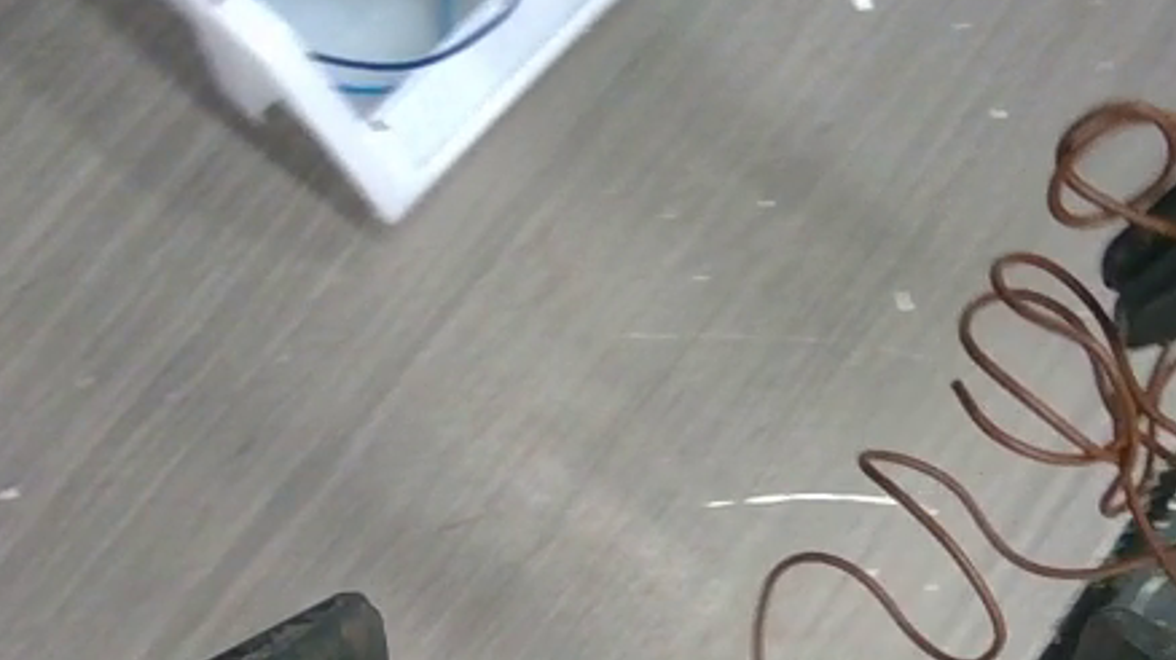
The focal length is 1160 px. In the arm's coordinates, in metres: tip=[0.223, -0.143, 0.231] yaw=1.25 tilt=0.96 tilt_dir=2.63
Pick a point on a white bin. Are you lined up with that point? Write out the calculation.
White bin: at (393, 138)
Where the gripper would land if it went straight down: (553, 581)
Gap right in the image: about -0.049 m
Gap up in the image: about 0.120 m
Image right, in the arm's axes = (cos(yaw), sin(yaw)) = (cos(1.25), sin(1.25)) = (0.315, 0.949)
Image up, in the arm's axes = (-sin(yaw), cos(yaw)) = (-0.949, 0.315)
Move = gap right * image right + gap up * image up = -0.049 * (0.315, 0.949) + 0.120 * (-0.949, 0.315) = (-0.129, -0.009) m
Target = tip + move = (0.223, -0.143) + (-0.129, -0.009) = (0.094, -0.152) m
Length of the move = sqrt((-0.129)^2 + (-0.009)^2) = 0.129 m
Lined up (within 0.02 m)? 0.129 >= 0.02, so no
